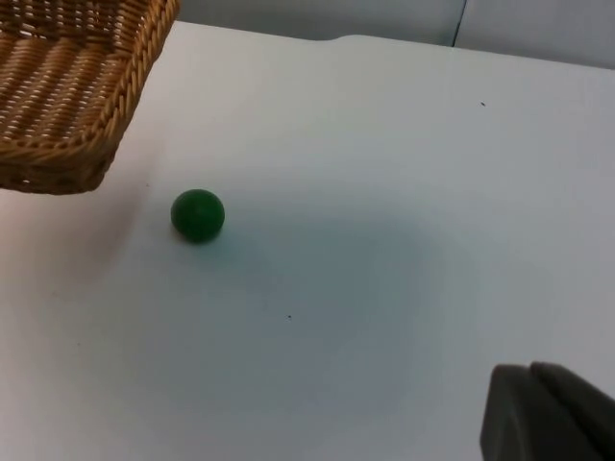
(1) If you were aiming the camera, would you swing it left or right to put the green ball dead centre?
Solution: Left.
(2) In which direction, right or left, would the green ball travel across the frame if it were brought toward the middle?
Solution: Right.
